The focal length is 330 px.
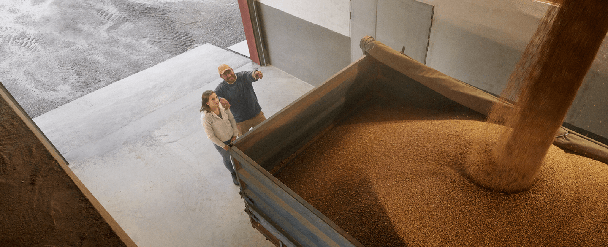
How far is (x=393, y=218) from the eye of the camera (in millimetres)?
2035

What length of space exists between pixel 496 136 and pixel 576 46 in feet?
2.63

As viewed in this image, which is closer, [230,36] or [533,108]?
[533,108]

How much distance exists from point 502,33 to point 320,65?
2.47m

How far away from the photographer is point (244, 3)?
5.08m

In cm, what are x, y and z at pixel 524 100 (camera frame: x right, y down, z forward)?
(135, -14, 204)

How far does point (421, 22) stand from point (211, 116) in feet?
7.18

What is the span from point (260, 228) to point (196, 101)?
118 inches

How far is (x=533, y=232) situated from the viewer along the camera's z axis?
1.92m

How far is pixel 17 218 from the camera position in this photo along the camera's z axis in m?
0.65

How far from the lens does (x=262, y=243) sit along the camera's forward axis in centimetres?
301

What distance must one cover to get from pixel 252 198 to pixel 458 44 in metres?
2.31

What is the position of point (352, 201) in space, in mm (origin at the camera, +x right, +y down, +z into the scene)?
(317, 511, 2184)

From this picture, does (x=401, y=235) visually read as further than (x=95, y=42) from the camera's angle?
No

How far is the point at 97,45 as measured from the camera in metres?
6.78

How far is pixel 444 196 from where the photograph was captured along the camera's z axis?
2123 millimetres

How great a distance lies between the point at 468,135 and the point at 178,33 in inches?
247

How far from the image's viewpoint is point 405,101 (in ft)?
9.95

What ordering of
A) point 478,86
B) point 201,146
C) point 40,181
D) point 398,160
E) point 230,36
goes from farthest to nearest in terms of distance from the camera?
point 230,36 > point 201,146 > point 478,86 > point 398,160 > point 40,181

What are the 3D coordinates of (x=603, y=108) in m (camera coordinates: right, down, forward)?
(2.23, -0.11, 2.48)

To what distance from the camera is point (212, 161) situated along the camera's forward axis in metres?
3.90

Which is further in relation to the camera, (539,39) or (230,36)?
(230,36)

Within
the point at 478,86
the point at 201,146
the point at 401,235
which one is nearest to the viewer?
the point at 401,235
